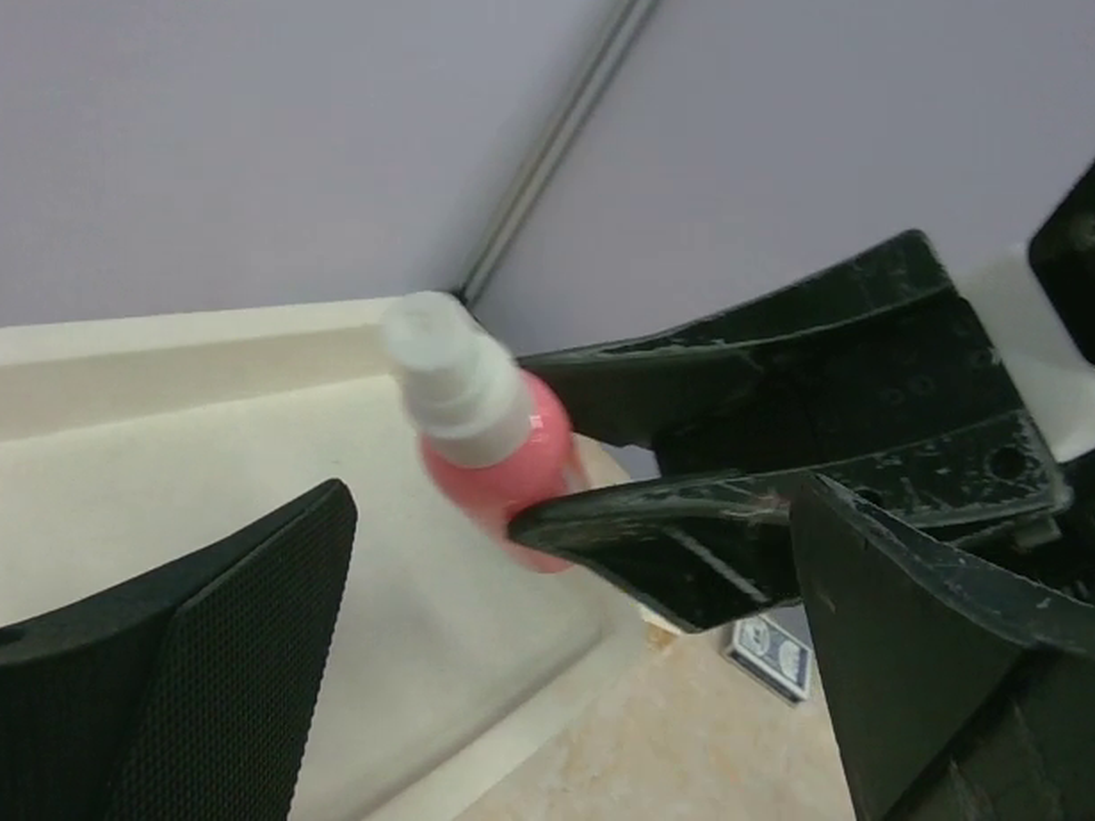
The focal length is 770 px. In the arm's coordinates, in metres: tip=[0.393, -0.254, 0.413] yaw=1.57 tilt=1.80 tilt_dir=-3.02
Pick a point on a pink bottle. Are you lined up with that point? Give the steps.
Pink bottle: pixel (488, 415)
Where the gripper would land, going straight down: (335, 817)
Error right in the image ≈ -0.022 m (measured parallel to the ground, though from here the point appears right of the landing spot)
Error up in the image ≈ 0.000 m
Image right, in the arm's axes = (cos(yaw), sin(yaw)) = (cos(1.57), sin(1.57)) = (0.001, 1.000)
Image up, in the arm's axes = (-sin(yaw), cos(yaw)) = (-1.000, 0.001)
Move = error right · image right + error up · image up = -0.022 · (0.001, 1.000) + 0.000 · (-1.000, 0.001) = (0.000, -0.022) m
New position = tip + move = (0.393, -0.254) + (0.000, -0.022) = (0.393, -0.276) m
Length of the move = √(0.000² + (-0.022)²) = 0.022 m
Lined up (within 0.02 m)? 0.022 ≥ 0.02, so no
